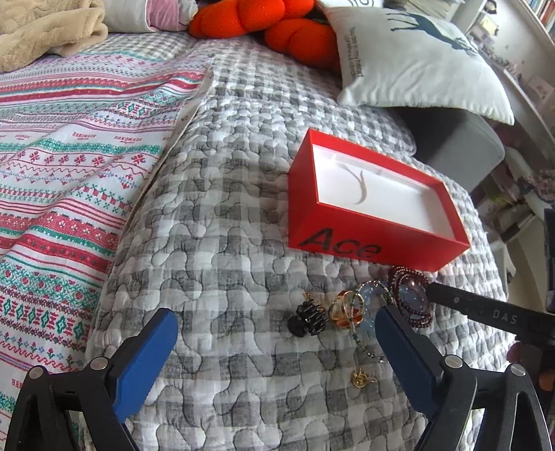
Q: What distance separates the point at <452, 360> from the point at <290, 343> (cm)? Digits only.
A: 11.8
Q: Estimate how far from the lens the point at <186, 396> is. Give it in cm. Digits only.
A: 12.4
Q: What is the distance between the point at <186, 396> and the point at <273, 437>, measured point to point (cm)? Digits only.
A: 6.0
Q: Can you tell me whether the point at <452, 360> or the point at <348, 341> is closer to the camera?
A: point at <452, 360>
